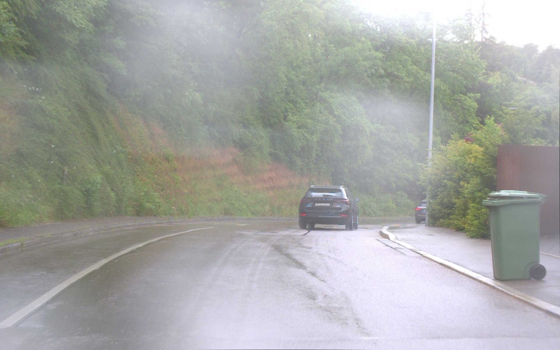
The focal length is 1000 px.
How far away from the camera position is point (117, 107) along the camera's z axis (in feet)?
124

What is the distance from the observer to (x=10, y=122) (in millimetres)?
23282

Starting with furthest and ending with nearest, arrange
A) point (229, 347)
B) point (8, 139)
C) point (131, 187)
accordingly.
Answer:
point (131, 187), point (8, 139), point (229, 347)

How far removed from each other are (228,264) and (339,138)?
52.3m

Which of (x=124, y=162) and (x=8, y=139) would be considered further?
(x=124, y=162)

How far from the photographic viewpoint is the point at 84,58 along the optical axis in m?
36.9

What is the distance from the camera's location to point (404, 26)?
79546 millimetres

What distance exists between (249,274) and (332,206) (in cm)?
1831

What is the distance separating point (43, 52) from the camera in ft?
100

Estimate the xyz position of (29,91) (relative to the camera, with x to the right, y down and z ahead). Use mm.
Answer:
(-7110, -2283, 28608)

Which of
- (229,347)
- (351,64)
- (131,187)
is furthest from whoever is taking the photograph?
(351,64)

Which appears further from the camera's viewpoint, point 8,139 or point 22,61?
point 22,61

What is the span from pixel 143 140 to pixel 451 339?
32003mm

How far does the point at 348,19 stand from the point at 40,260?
5523cm

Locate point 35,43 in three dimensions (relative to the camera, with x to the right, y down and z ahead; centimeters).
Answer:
(-619, -324, 2550)

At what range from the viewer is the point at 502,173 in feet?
71.8

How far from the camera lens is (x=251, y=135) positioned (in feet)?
181

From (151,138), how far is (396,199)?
3853 cm

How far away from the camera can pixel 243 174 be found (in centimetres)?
5310

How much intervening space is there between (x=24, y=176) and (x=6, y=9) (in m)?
4.33

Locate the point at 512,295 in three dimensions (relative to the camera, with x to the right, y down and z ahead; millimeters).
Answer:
(2666, 1406, 11399)

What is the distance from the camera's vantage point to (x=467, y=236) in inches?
894
